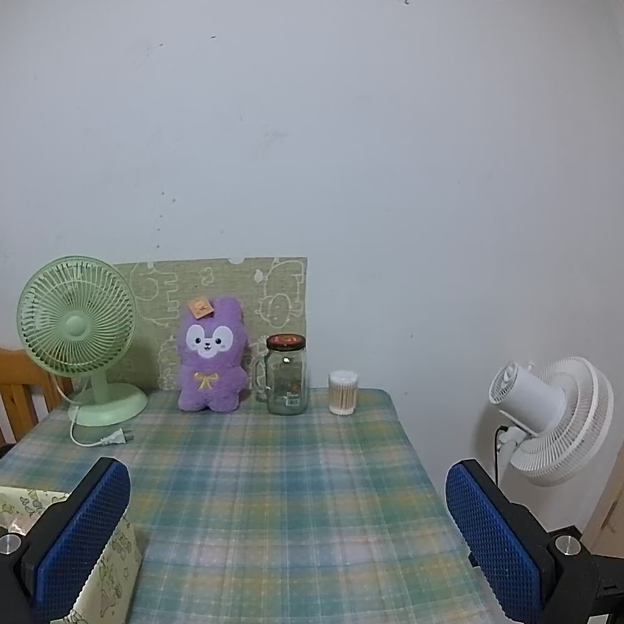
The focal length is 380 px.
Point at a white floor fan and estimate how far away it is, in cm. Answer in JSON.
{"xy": [561, 409], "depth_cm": 63.1}
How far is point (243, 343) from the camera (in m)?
0.746
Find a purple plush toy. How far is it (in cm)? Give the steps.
Pixel: (212, 344)
Opposite edges: (179, 355), (243, 353)
Apparent size = √((243 − 179)² + (355 − 353)²) = 64 px
Actual size ≈ 12.6 cm
Depth = focal length × actual size / apparent size = 380 × 12.6 / 64 = 74.8 cm
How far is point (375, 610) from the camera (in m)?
0.311
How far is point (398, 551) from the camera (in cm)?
38.7
